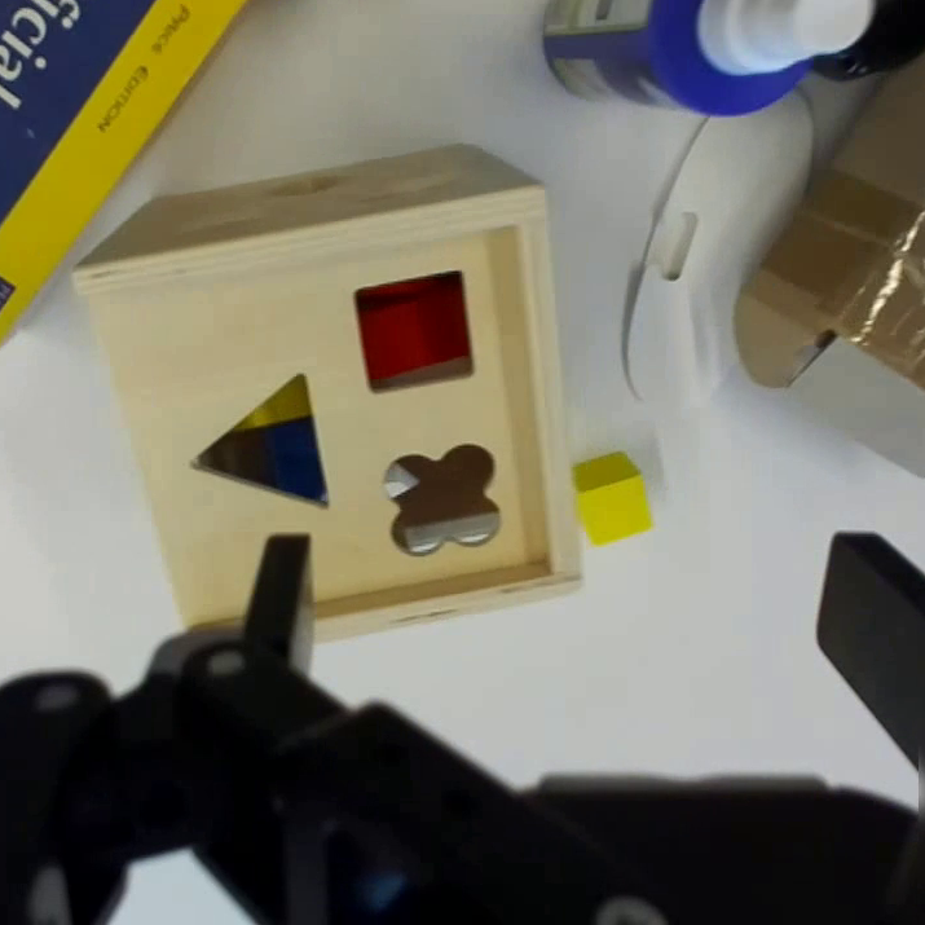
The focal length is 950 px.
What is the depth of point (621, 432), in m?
0.473
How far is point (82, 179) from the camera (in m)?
0.354
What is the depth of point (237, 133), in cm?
39.9
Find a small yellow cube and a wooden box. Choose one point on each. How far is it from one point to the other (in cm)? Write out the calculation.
Small yellow cube: at (612, 502), depth ≈ 46.5 cm
Wooden box: at (227, 282), depth ≈ 28.9 cm
Difference across the image ≈ 17.6 cm
Depth difference = 46.5 − 28.9 = 17.6 cm
Total distance = √(difference across the image² + depth difference²) = √(17.6² + 17.6²) = 24.9 cm
